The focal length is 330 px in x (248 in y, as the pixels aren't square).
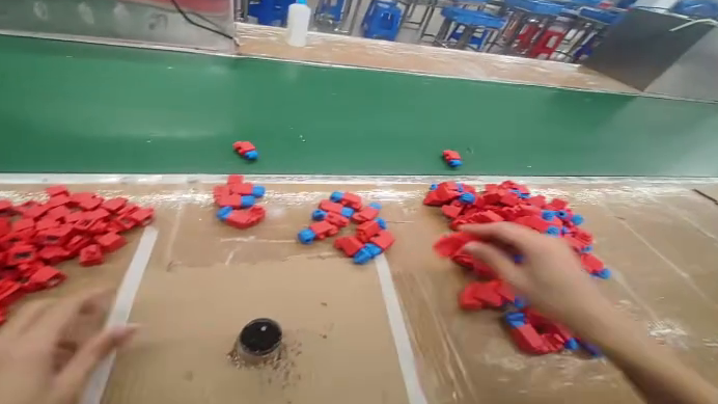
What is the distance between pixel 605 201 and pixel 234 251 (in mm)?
671

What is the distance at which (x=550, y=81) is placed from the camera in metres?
1.30

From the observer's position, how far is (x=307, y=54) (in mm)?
930

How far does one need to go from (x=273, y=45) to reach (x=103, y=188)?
0.82 m

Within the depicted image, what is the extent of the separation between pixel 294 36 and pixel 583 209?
39.01 inches

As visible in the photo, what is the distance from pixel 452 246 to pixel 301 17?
994 millimetres

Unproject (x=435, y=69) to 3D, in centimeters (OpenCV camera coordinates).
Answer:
(26.4, -59.9, 105.7)

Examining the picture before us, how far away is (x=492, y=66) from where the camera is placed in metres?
1.25

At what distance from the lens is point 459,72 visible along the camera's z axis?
42.49 inches

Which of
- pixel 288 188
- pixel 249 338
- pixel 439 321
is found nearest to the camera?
pixel 249 338

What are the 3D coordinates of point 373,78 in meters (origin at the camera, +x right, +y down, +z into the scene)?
(0.047, -0.503, 0.953)

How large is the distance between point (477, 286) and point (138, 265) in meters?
0.38

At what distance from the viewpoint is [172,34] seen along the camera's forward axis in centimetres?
75.5

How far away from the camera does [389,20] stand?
3.32m

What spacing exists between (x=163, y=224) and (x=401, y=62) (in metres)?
0.98

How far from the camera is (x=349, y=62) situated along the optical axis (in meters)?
0.94

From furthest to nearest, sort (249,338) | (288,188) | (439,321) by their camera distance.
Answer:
(288,188)
(439,321)
(249,338)

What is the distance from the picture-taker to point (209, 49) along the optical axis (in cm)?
81.2

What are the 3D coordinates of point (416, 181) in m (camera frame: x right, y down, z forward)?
(0.100, -0.049, 0.582)

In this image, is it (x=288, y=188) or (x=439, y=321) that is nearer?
(x=439, y=321)

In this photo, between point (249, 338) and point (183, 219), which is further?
point (183, 219)

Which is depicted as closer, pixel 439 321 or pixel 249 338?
pixel 249 338

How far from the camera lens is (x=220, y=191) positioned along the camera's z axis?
438 mm
